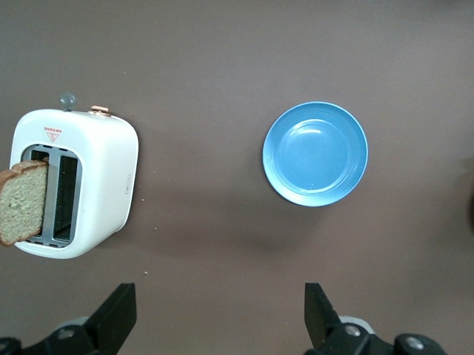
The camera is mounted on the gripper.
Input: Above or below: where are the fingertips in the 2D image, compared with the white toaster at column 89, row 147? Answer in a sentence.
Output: The fingertips appear below the white toaster at column 89, row 147 in the 2D image.
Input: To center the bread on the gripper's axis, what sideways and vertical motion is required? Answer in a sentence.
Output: The offset is 275 millimetres to the left and 41 millimetres up.
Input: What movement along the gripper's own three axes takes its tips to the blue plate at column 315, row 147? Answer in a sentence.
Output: The blue plate is 156 millimetres to the right, 92 millimetres up and 400 millimetres forward.
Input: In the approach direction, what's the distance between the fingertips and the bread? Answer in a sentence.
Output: That'd be 213 millimetres.
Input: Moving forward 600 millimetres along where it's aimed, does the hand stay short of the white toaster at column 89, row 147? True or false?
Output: false
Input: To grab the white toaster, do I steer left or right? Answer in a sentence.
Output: Pretty sure it's left.
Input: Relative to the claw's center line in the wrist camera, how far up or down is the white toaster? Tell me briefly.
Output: Approximately 88 millimetres up.
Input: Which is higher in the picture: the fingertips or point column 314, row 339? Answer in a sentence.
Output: In the picture, the fingertips appear higher than point column 314, row 339.
